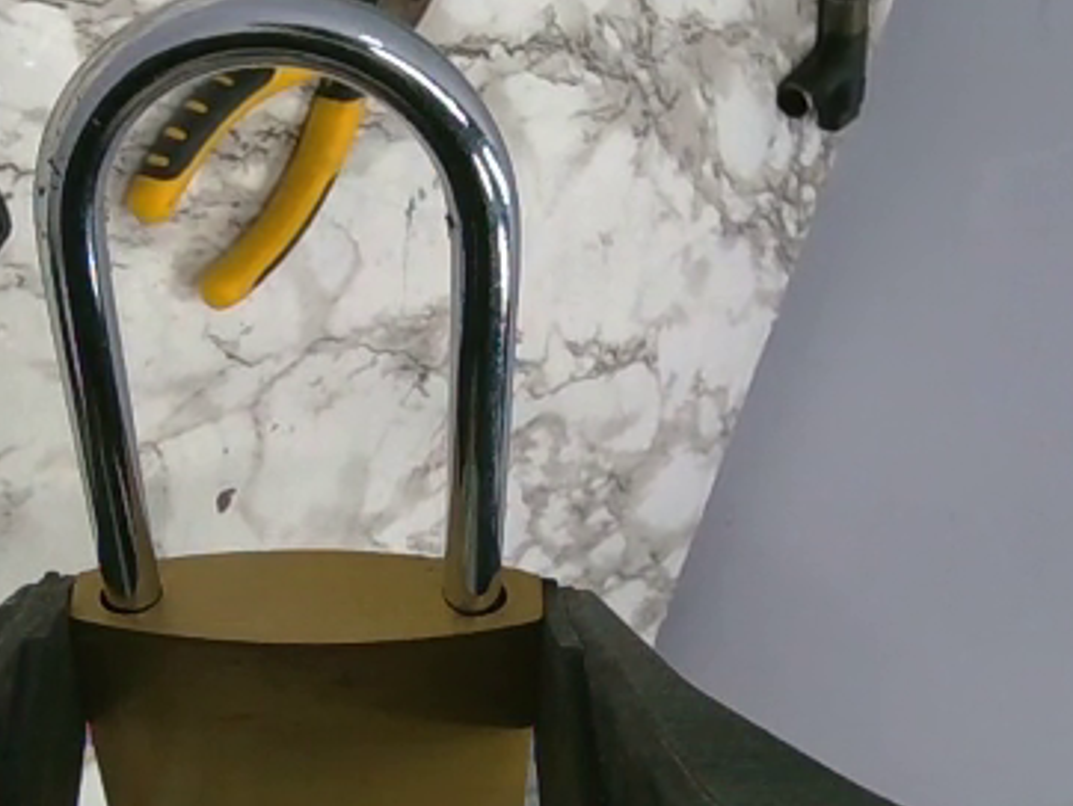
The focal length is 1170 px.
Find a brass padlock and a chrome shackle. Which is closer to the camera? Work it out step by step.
Brass padlock: at (303, 703), depth ≈ 12.8 cm
Chrome shackle: at (274, 40), depth ≈ 10.0 cm
Compare the depths: 10.0 < 12.8
Closer: chrome shackle
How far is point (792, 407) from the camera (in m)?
0.750
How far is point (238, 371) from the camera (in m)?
0.379
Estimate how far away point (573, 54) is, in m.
0.455
